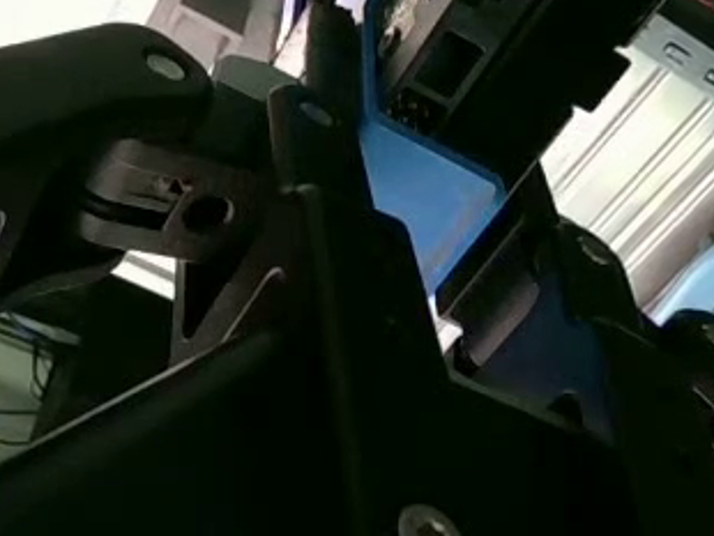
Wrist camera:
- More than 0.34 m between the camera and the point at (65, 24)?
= Yes.
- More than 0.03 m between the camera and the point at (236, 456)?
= Yes.
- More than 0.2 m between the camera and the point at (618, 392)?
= No.
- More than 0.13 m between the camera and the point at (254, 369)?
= No.
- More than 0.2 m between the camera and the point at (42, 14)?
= Yes.
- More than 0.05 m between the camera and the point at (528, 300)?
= Yes.
